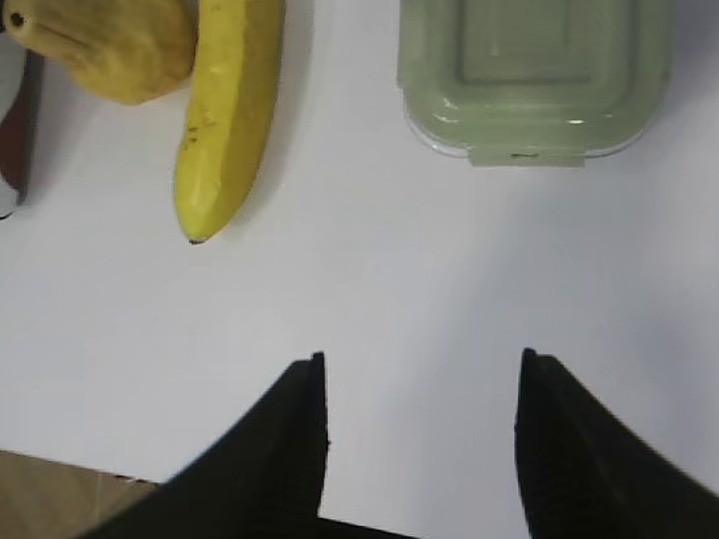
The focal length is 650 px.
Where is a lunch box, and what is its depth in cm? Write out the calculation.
Location: (535, 57)
Edges: (398, 68), (670, 68)
Size in pixels = 670 − 398 = 272 px
Physical size ≈ 10.4 cm
Distance = focal length × physical size ÷ size in pixels = 650 × 10.4 ÷ 272 = 24.9 cm
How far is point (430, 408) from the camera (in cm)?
31.5
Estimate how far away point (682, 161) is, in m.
0.288
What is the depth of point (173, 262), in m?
0.351
